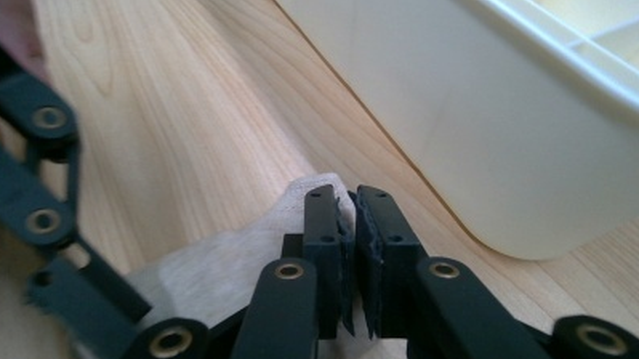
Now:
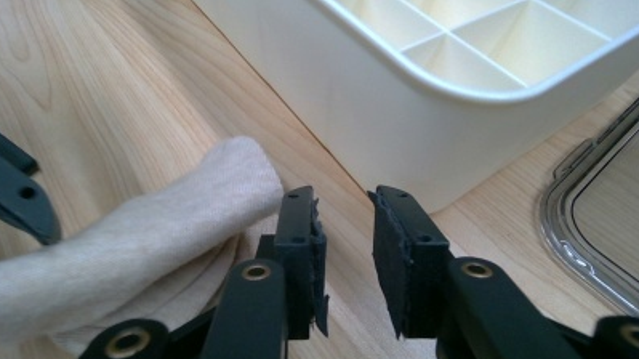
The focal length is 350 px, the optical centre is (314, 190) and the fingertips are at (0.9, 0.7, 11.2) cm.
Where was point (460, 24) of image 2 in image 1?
[601, 32]
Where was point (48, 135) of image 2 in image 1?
[107, 124]
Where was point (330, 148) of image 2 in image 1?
[421, 167]
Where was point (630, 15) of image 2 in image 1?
out of view
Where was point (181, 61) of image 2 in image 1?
[249, 52]
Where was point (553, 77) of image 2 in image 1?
out of view
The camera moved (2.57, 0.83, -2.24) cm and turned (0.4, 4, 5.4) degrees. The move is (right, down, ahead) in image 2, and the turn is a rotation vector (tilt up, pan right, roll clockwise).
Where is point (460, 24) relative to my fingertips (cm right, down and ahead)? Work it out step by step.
Same point in image 1: (601, 32)
Lens distortion: small
With the camera's turn undone = (601, 32) rotated by (-0.4, -4, -5.4) degrees = (547, 19)
Shift in x = 547 - 460 = 87 px
Pixels from centre = 547 - 314 = 233 px
Depth = (focal length * move right - pixels from centre * move ahead) / shift = (350 * 2.57 - 233 * (-2.24)) / 87 = (899.5 - (-521.92)) / 87 = 1421.42 / 87 = 16.3 cm
Right of the camera = (x - centre x) * depth / focal length = (460 - 314) * 16.3 / 350 = 6.8 cm
Down from the camera = (y - centre y) * depth / focal length = (24 - 190) * 16.3 / 350 = -7.7 cm
Offset = (right, down, depth) - fingertips = (6.8, -7.7, 16.3) - (0.9, 0.7, 11.2) = (5.9, -8.4, 5.1) cm
Between the fingers? no
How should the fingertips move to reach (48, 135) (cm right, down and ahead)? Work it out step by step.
Same point in image 1: (107, 124)
Lens distortion: small, but the shift is too small to rely on once the turn is undone
Depth ~ 17.5 cm
Right of the camera ~ -13.5 cm
Down from the camera ~ -2.8 cm
Offset = (right, down, depth) - fingertips = (-13.5, -2.8, 17.5) - (0.9, 0.7, 11.2) = (-14.4, -3.5, 6.3) cm
Between the fingers? no
